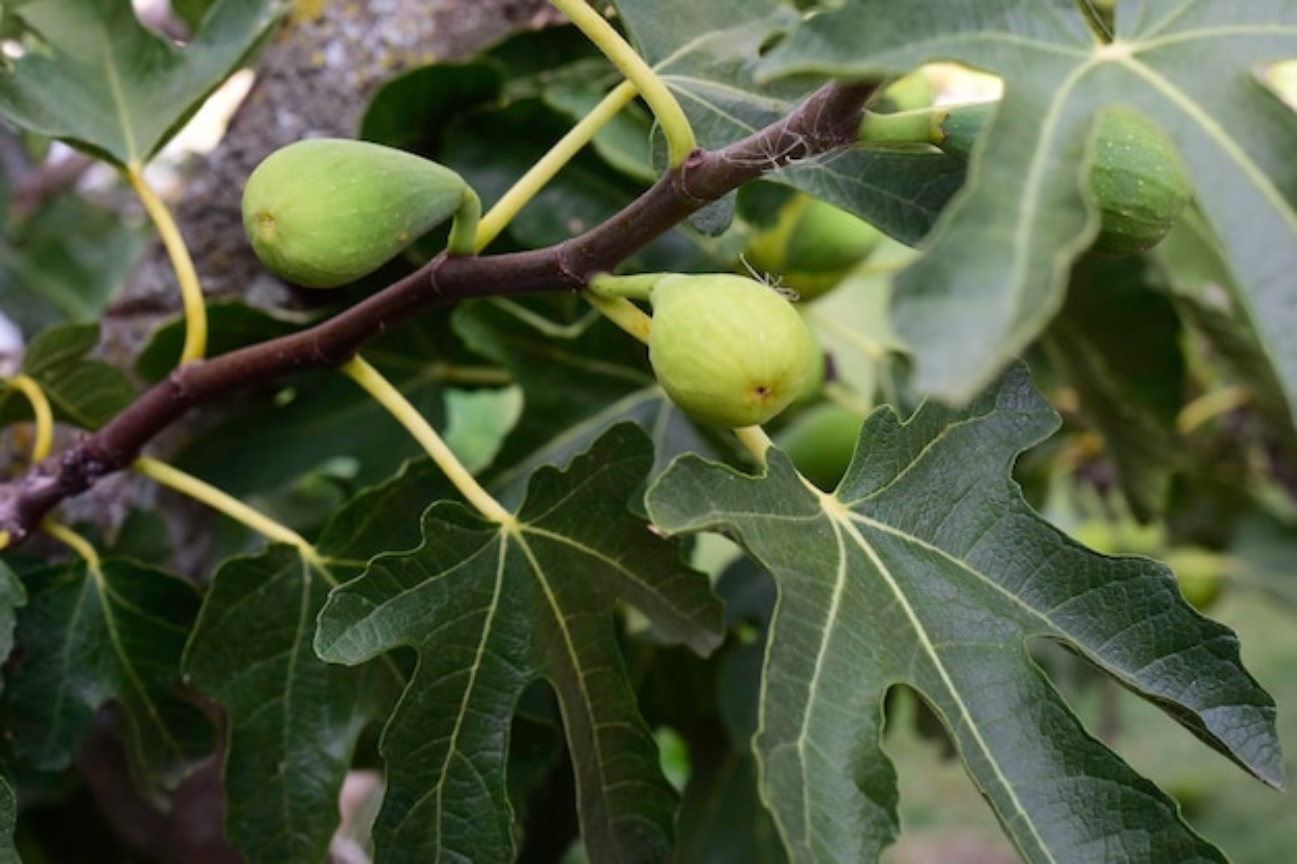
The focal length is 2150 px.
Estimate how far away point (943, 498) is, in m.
0.474
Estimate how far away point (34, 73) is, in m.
0.551
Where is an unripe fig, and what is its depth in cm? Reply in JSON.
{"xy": [1113, 177], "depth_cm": 44.1}
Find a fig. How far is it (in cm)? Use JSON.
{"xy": [342, 208], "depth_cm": 44.1}
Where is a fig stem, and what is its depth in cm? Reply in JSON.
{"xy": [177, 264], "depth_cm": 53.8}
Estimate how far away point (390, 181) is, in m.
0.445
